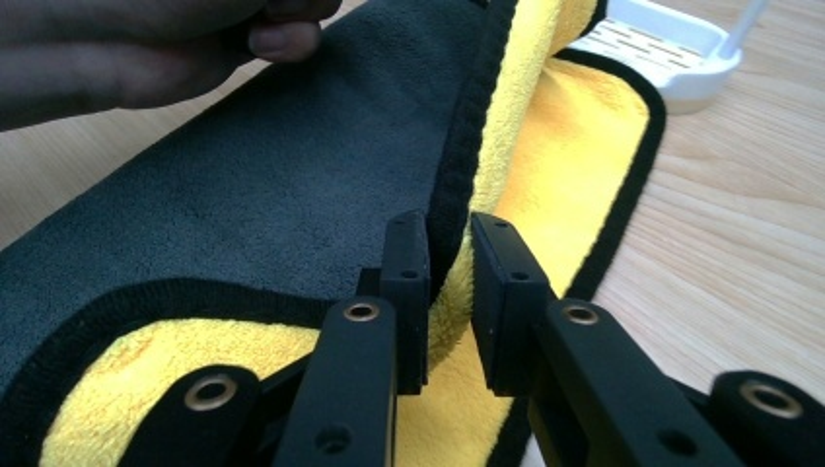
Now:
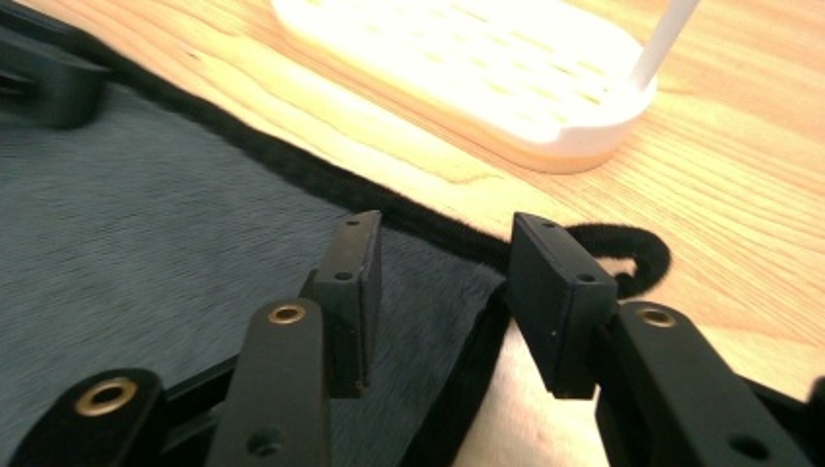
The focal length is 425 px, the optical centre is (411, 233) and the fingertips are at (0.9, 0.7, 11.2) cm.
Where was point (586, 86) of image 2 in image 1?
[687, 61]
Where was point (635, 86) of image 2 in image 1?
[726, 53]
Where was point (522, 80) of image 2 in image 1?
[641, 55]
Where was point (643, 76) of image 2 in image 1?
[729, 51]
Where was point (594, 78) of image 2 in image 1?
[693, 57]
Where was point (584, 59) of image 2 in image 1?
[684, 45]
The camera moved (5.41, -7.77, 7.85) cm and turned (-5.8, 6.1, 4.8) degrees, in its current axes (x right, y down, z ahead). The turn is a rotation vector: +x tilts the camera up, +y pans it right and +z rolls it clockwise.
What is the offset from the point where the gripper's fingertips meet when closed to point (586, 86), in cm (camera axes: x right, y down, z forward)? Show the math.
Match in image 1: (687, 61)
Lens distortion: small
Without the rotation = (687, 61) rotated by (5.8, -6.1, -4.8) degrees = (622, 0)
Parallax in y = 0 - 86 = -86 px
Pixels from centre = 0 - 233 = -233 px
Depth = (focal length × move down - pixels from centre × move ahead) / parallax = (425 × (-7.77) - (-233) × 7.85) / (-86) = (-3302.25 - (-1829.05)) / (-86) = -1473.2 / (-86) = 17.1 cm
Right of the camera = (x - centre x) × depth / focal length = (586 - 411) × 17.1 / 425 = 7.0 cm
Down from the camera = (y - centre y) × depth / focal length = (86 - 233) × 17.1 / 425 = -5.9 cm
From the fingertips = (right, down, depth) - fingertips = (7.0, -5.9, 17.1) - (0.9, 0.7, 11.2) = (6.1, -6.6, 5.9) cm
Is that point where the fingertips would close? no
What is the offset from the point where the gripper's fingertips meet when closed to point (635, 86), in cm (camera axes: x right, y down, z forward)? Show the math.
Match in image 1: (726, 53)
Lens distortion: small
Without the rotation = (726, 53) rotated by (5.8, -6.1, -4.8) degrees = (657, -9)
Parallax in y = -9 - 86 = -95 px
Pixels from centre = -9 - 233 = -242 px
Depth = (focal length × move down - pixels from centre × move ahead) / parallax = (425 × (-7.77) - (-242) × 7.85) / (-95) = (-3302.25 - (-1899.7)) / (-95) = -1402.55 / (-95) = 14.8 cm
Right of the camera = (x - centre x) × depth / focal length = (635 - 411) × 14.8 / 425 = 7.8 cm
Down from the camera = (y - centre y) × depth / focal length = (86 - 233) × 14.8 / 425 = -5.1 cm
From the fingertips = (right, down, depth) - fingertips = (7.8, -5.1, 14.8) - (0.9, 0.7, 11.2) = (6.9, -5.8, 3.6) cm
Is that point where the fingertips would close? no
